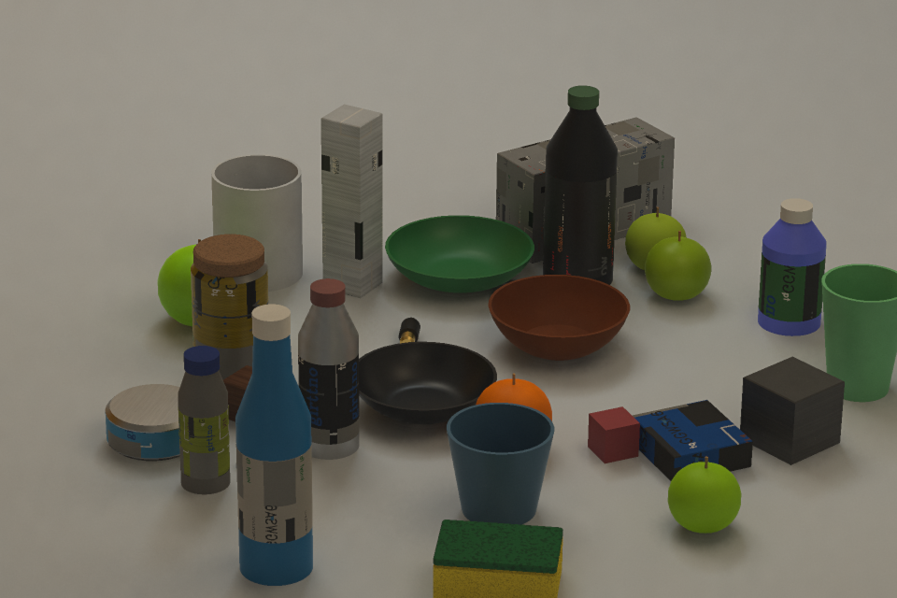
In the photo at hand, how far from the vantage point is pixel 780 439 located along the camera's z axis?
8.308 feet

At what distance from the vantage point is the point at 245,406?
2297 mm

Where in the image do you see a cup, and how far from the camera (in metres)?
(861, 328), 2.596 metres

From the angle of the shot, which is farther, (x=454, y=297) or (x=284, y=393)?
(x=454, y=297)

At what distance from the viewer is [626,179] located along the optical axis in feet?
9.585

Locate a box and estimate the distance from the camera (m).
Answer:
(692, 438), 2.520 m

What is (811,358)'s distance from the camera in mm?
2715

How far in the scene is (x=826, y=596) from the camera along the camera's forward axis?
2341 mm

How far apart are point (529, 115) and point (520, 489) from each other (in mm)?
900

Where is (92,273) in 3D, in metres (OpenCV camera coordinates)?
(-0.349, -0.025, 2.866)

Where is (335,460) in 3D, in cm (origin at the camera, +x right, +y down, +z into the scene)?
(-9.8, 14.0, 253.5)

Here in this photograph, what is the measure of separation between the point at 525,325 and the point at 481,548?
18.21 inches

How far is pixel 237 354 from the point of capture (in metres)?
2.643

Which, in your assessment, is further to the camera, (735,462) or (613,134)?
(613,134)

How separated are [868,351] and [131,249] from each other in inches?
30.05

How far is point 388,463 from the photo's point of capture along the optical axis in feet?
8.299

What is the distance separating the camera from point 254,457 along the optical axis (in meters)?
2.300

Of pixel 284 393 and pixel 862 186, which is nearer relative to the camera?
pixel 284 393
